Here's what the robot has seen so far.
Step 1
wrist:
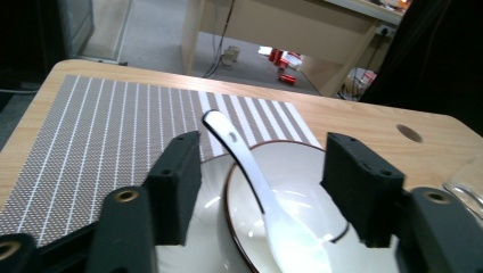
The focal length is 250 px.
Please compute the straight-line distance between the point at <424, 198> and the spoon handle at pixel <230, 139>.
Approx. 0.10 metres.
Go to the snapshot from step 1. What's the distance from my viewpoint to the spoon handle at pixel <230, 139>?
Approx. 0.15 metres.
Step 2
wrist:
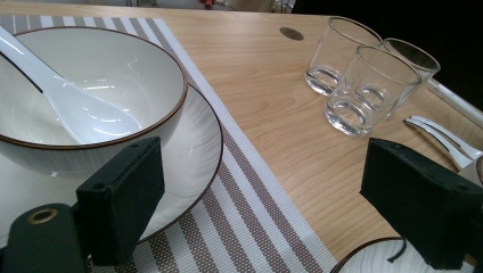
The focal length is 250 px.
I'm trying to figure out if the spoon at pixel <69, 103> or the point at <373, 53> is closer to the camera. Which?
The spoon at pixel <69, 103>.
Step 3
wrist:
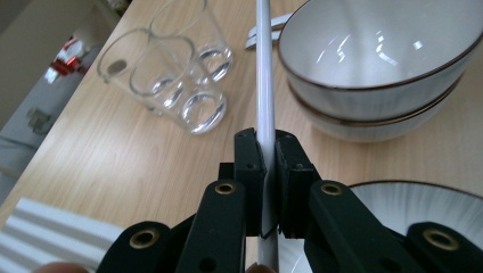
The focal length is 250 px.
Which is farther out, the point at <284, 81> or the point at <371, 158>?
The point at <284, 81>.
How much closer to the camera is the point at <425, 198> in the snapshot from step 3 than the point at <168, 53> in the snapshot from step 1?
1.68 metres.
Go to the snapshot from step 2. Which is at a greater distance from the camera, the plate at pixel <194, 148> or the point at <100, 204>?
The plate at pixel <194, 148>.
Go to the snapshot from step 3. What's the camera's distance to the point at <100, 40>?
Approx. 2.00 metres.
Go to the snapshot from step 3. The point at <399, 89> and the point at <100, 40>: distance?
Approx. 2.35 metres.
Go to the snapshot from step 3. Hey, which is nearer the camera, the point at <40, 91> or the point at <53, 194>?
The point at <53, 194>.
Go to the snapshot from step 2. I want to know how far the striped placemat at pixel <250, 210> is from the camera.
Approx. 0.20 metres.
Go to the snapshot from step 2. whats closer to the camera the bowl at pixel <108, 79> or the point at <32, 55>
The point at <32, 55>.
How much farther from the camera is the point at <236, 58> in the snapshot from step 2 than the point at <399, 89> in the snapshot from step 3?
0.23 metres.
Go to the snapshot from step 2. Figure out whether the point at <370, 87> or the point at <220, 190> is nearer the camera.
The point at <220, 190>.
